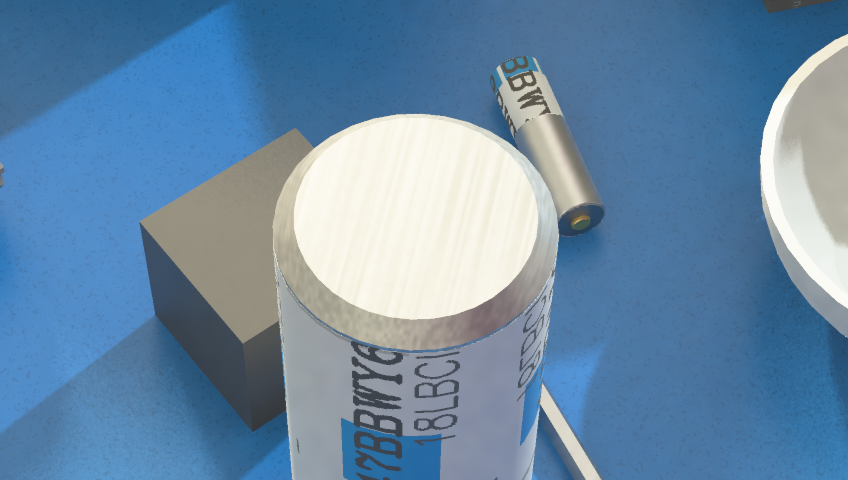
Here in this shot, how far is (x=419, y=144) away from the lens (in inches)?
16.16

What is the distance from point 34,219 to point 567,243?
0.137m

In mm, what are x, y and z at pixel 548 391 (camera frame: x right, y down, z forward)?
(30, 37, 530)

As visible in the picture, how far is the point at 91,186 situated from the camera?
1.863 ft

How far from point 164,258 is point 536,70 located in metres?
0.121

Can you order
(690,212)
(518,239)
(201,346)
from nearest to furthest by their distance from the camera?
(518,239)
(201,346)
(690,212)

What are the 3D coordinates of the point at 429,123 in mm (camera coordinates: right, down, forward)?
(1, -22, 413)

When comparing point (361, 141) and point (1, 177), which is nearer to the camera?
point (361, 141)

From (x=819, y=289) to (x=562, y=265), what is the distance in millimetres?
75

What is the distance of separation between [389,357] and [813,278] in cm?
14.9

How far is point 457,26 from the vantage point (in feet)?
1.966

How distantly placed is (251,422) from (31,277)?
0.239 feet

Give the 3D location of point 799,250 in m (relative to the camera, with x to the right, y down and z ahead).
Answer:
(0.088, 0.002, 0.510)

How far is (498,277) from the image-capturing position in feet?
1.293

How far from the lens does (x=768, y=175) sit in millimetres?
522

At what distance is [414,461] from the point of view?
1.393 ft

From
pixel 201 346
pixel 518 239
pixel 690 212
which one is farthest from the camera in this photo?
pixel 690 212

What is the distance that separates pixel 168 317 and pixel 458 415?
0.470ft

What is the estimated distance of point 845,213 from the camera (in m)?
0.561

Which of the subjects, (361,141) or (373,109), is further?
(373,109)

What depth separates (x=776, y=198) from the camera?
1.702ft

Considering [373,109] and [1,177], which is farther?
[373,109]

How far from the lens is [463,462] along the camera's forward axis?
1.408ft
